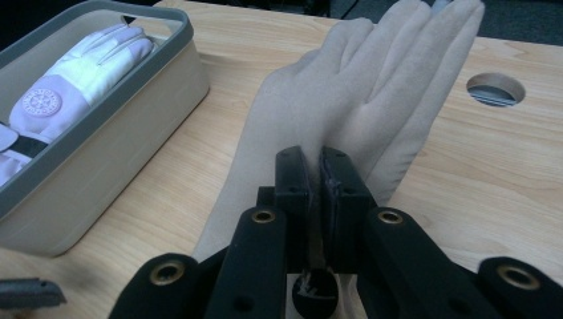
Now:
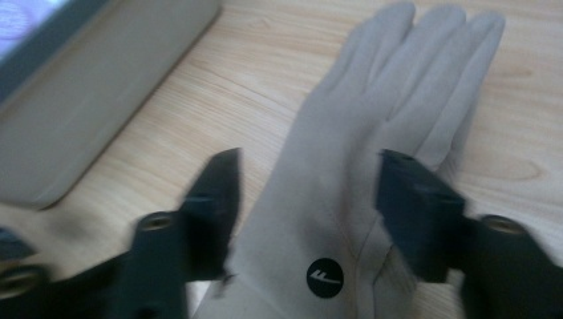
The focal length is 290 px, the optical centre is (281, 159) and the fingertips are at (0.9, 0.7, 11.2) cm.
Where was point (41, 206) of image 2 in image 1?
[56, 254]
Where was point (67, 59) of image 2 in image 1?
[95, 139]
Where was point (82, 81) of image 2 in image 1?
[103, 153]
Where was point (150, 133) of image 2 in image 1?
[151, 191]
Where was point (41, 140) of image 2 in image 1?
[68, 199]
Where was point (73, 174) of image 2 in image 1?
[85, 226]
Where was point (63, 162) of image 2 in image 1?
[79, 216]
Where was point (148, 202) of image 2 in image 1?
[151, 248]
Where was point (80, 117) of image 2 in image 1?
[97, 180]
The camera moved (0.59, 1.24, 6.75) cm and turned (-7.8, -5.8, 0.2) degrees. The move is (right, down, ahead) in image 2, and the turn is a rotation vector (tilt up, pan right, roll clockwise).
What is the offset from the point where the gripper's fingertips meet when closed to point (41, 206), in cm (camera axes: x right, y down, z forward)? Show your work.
Same point in image 1: (56, 254)
Lens distortion: small
With the camera's turn undone = (56, 254) rotated by (7.8, 5.8, -0.2) degrees = (106, 208)
Parallax in x = 106 - 41 = 65 px
Pixels from centre = 106 - 281 = -175 px
Depth = (focal length * move right - pixels from centre * move ahead) / parallax = (290 * 0.59 - (-175) * 6.75) / 65 = (171.1 - (-1181.25)) / 65 = 1352.35 / 65 = 20.8 cm
Right of the camera ~ -17.4 cm
Down from the camera ~ 3.5 cm
From the fingertips = (right, down, depth) - fingertips = (-17.4, 3.5, 20.8) - (0.9, 0.7, 11.2) = (-18.3, 2.8, 9.6) cm
Between the fingers? no
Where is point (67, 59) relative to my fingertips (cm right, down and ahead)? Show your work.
Same point in image 1: (95, 139)
Lens distortion: small
With the camera's turn undone = (95, 139) rotated by (7.8, 5.8, -0.2) degrees = (131, 102)
Parallax in x = 131 - 67 = 64 px
Pixels from centre = 131 - 281 = -150 px
Depth = (focal length * move right - pixels from centre * move ahead) / parallax = (290 * 0.59 - (-150) * 6.75) / 64 = (171.1 - (-1012.5)) / 64 = 1183.6 / 64 = 18.5 cm
Right of the camera ~ -13.9 cm
Down from the camera ~ -6.4 cm
From the fingertips = (right, down, depth) - fingertips = (-13.9, -6.4, 18.5) - (0.9, 0.7, 11.2) = (-14.8, -7.1, 7.3) cm
Between the fingers? no
